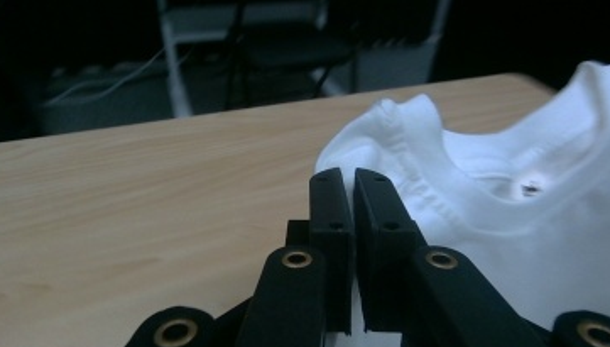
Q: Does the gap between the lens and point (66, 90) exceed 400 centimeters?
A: no
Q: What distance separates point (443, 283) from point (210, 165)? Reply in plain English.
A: Just about 32.3 centimeters.
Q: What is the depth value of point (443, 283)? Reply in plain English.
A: 6.4 centimeters, roughly.
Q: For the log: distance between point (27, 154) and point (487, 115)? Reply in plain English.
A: Roughly 52.1 centimeters in a straight line.
